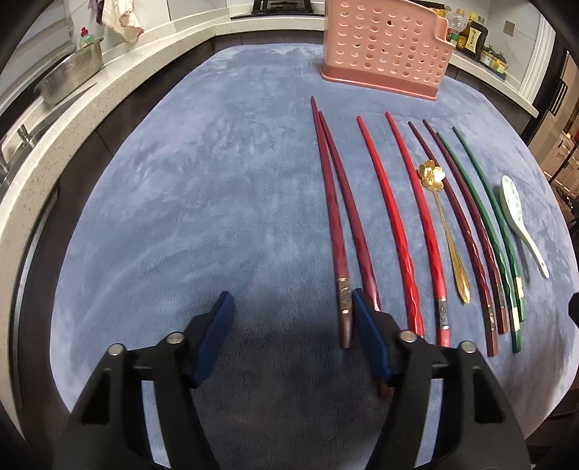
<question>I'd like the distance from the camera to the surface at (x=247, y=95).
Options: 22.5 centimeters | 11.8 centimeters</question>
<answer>22.5 centimeters</answer>
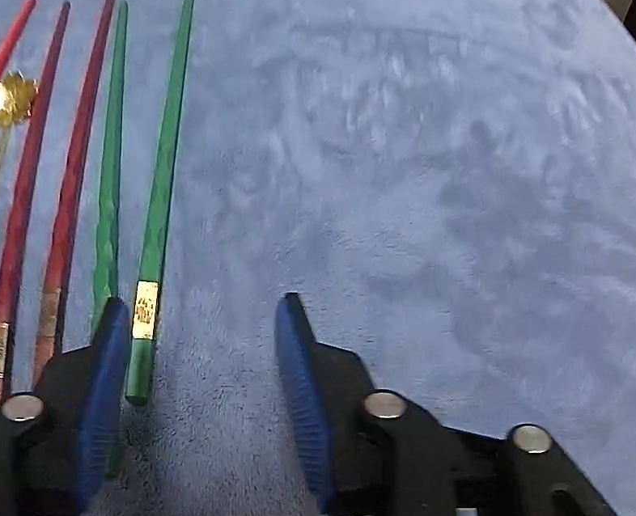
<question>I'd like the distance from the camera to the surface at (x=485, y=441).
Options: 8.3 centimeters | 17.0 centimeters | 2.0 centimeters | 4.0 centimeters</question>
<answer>8.3 centimeters</answer>
